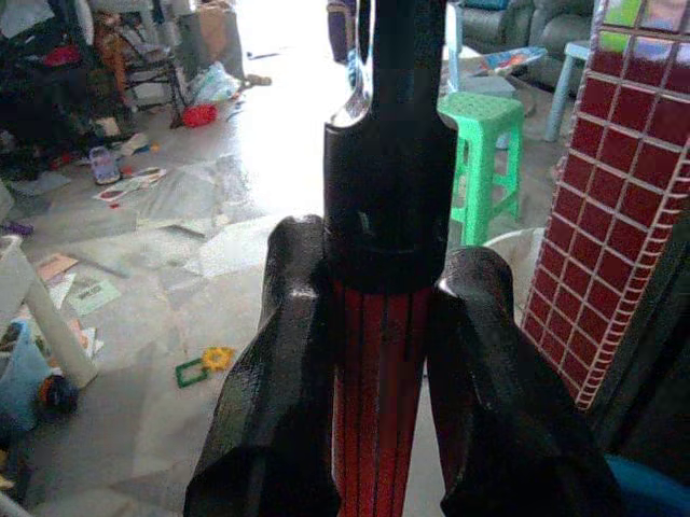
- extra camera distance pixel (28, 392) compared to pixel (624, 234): 42.8 cm.
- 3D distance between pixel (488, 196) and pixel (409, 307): 132.4 cm.
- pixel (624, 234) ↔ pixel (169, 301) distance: 116.2 cm.
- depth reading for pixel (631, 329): 60.3 cm.
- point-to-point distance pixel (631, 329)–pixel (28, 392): 117.7 cm.
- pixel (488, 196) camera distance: 132.1 cm.
